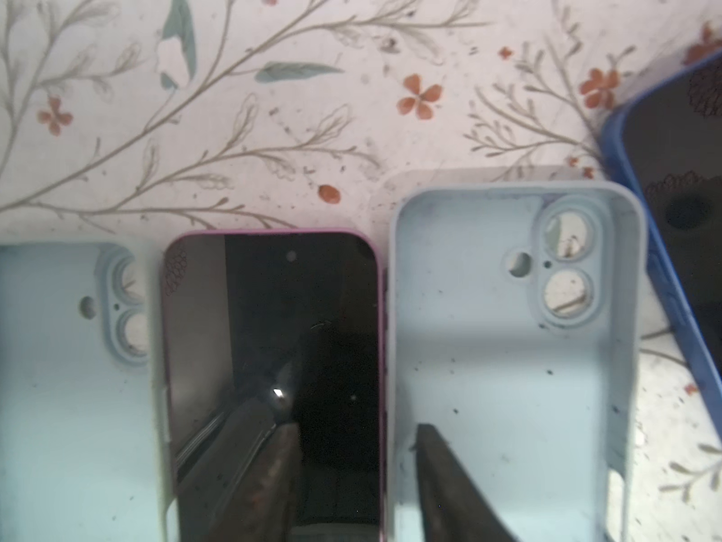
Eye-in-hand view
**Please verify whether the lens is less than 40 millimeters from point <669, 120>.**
no

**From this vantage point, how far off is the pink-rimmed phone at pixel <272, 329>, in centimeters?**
9.9 centimeters

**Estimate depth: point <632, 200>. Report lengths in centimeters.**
9.0 centimeters

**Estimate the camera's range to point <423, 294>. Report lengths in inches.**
4.1 inches

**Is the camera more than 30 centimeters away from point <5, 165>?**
no

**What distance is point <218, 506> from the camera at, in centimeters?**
10.4 centimeters

